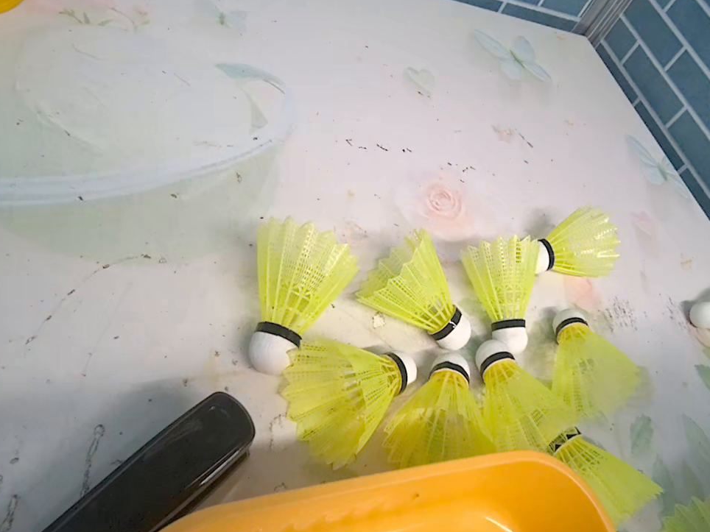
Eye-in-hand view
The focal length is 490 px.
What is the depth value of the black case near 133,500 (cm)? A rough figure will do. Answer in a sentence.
The black case near 133,500 appears at a camera distance of 21 centimetres.
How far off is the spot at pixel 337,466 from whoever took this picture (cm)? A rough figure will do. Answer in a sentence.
The spot at pixel 337,466 lies at roughly 28 centimetres from the camera.
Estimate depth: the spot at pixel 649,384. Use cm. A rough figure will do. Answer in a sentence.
The camera is separated from the spot at pixel 649,384 by 40 centimetres.
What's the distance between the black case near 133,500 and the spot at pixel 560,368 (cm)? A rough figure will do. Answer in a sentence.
The distance separating the black case near 133,500 and the spot at pixel 560,368 is roughly 28 centimetres.
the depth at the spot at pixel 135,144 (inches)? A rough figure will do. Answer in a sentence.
Seen from the camera, the spot at pixel 135,144 lies at a depth of 14 inches.
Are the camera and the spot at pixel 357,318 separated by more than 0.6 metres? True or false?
False
